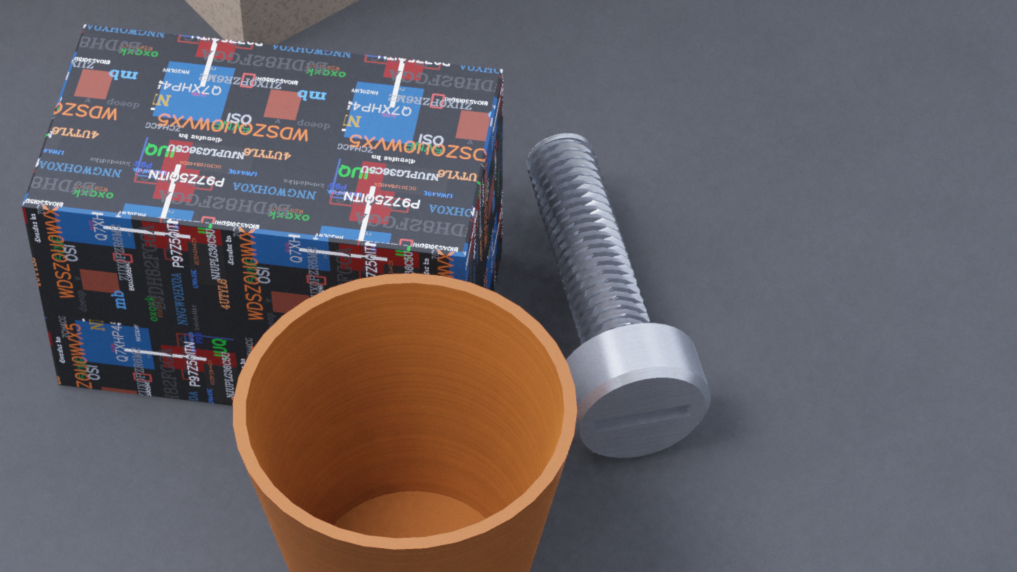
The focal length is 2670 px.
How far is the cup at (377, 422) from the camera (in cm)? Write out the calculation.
Actual size ≈ 8.0 cm
Edge pixels: (233, 422), (574, 422)
Apparent size = 574 - 233 = 341 px
Distance = focal length × actual size / apparent size = 2670 × 8.0 / 341 = 62.6 cm
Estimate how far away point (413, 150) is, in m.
0.68
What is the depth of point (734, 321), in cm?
74.3
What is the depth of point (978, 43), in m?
0.81
